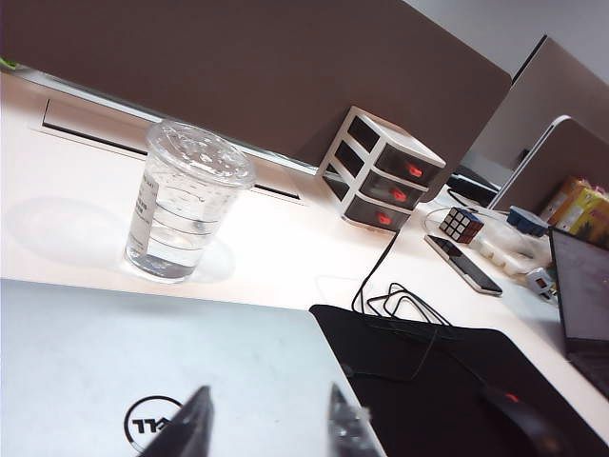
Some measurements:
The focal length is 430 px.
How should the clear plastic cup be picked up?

Grip it gently around the sides and keep it upright so the thin plastic isn't crushed.

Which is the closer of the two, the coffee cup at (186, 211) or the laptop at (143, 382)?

The closer one is the laptop.

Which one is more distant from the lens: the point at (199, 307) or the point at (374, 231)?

The point at (374, 231), by depth.

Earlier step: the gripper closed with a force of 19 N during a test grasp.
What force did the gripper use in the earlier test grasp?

19 N

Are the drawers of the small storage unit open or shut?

They are shut.

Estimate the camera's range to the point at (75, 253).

Its depth is about 36.6 centimetres.

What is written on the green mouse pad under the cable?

The mouse pad is black, not green, and no writing can be seen on it.

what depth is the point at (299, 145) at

It's 80.9 centimetres away.

